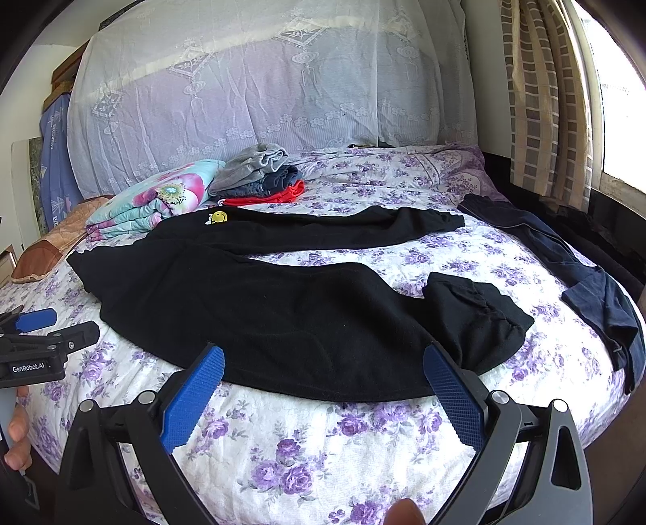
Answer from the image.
Of point column 400, row 295 and point column 187, row 374, the one in front from the camera's view is point column 187, row 374.
Seen from the camera, point column 398, row 373 lies at a depth of 20cm.
Point column 217, row 166 is at a depth of 81cm.
Of point column 333, row 222 and point column 376, row 131, the more distant from the viewpoint is point column 376, row 131.
The depth of point column 441, row 149 is 80cm.
